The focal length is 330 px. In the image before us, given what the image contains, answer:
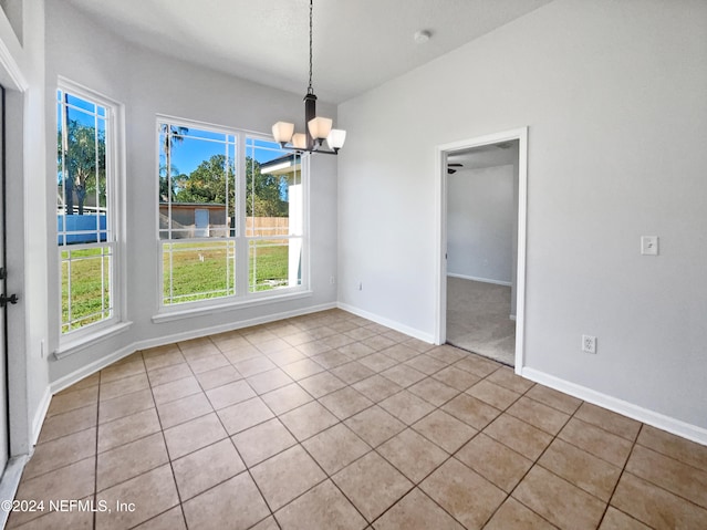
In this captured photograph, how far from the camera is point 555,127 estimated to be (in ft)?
8.51

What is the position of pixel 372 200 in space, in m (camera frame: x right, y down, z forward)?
(0.25, -0.86, 4.39)

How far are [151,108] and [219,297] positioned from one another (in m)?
2.16

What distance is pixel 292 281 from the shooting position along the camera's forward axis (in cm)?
478

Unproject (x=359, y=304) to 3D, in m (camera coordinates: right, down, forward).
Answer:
(0.08, 0.58, 4.75)

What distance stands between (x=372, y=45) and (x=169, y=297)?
340cm

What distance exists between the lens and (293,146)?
2768 millimetres

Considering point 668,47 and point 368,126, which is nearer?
point 668,47

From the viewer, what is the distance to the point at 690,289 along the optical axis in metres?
2.05

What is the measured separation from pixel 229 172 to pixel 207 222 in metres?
0.69

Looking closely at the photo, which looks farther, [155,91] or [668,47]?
[155,91]

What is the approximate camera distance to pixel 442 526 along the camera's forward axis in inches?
57.8

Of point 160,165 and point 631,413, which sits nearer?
point 631,413

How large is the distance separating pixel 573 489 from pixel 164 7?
14.0 ft

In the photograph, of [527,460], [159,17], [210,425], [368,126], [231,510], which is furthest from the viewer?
[368,126]

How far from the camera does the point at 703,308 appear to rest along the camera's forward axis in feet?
6.62

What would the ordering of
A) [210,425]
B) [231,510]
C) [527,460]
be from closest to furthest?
[231,510], [527,460], [210,425]

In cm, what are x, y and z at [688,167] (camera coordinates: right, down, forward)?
(207, -60, 202)

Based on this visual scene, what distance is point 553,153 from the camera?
262 centimetres

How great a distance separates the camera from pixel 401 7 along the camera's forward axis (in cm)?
260

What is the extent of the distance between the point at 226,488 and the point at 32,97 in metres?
2.60

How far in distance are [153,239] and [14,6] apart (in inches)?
80.6

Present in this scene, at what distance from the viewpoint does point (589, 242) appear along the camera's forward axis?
8.10ft
